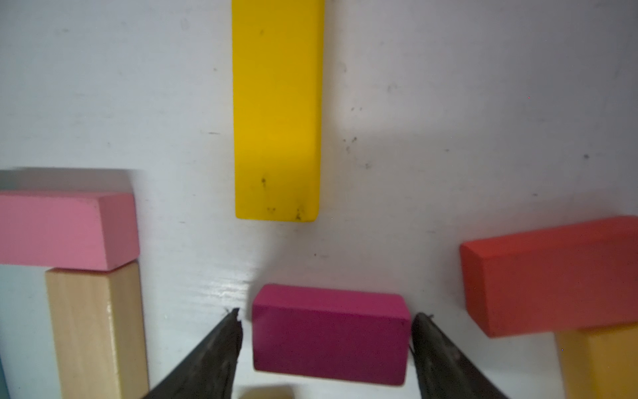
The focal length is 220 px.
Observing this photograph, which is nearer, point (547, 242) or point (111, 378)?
point (547, 242)

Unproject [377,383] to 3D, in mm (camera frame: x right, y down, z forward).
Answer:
(23, 66, 86)

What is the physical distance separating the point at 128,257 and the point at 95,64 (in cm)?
7.8

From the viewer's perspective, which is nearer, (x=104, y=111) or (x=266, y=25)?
(x=266, y=25)

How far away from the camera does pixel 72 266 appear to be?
9.2cm

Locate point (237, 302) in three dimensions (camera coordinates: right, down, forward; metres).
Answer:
(-0.038, 0.045, 0.104)

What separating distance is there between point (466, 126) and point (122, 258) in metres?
0.150

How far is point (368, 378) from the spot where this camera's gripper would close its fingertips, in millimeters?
21

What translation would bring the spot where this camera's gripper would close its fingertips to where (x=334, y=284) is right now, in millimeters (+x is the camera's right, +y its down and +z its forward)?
(2, -16, 3)

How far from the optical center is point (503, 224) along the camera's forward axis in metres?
0.088

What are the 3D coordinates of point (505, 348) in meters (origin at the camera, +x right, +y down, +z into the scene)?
(0.079, 0.059, 0.095)

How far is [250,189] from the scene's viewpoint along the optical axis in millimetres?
81

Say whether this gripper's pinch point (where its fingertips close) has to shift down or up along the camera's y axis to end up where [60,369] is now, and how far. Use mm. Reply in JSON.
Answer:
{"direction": "down", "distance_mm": 21}

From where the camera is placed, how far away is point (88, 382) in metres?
0.101

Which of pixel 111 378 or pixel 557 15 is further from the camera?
pixel 111 378

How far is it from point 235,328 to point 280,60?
9.7 cm

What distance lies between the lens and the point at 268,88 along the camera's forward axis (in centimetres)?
7.6

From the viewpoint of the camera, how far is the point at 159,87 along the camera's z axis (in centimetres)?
9.3

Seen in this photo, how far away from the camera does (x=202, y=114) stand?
0.093 meters

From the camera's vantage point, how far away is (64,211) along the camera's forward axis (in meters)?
0.088

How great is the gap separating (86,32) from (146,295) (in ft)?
0.360

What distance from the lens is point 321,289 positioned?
97 millimetres

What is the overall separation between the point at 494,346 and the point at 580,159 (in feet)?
0.252

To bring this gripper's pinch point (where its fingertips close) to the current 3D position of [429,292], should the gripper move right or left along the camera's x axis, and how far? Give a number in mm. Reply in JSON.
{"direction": "right", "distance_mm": 41}

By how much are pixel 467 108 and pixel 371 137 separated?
0.037 m
